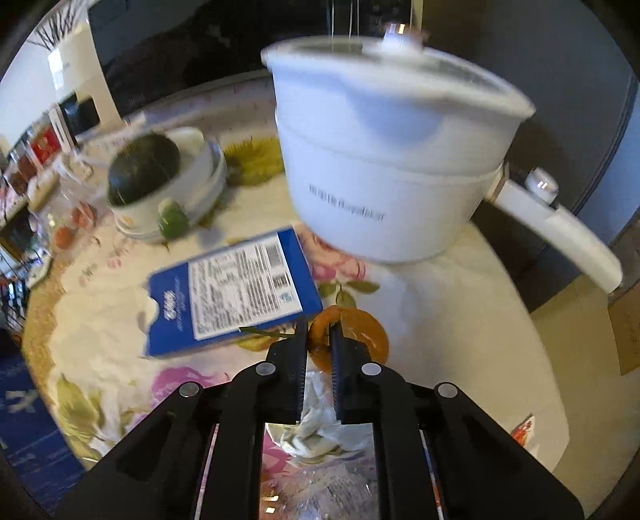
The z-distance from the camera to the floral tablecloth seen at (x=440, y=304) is 21.3 centimetres.
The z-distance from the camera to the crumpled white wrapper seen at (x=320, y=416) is 12.3 centimetres.
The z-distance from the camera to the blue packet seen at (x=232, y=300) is 19.6 centimetres.
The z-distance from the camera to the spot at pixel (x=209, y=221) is 27.8 centimetres.
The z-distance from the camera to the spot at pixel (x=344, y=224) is 20.2 centimetres.
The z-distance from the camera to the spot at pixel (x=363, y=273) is 23.5 centimetres.
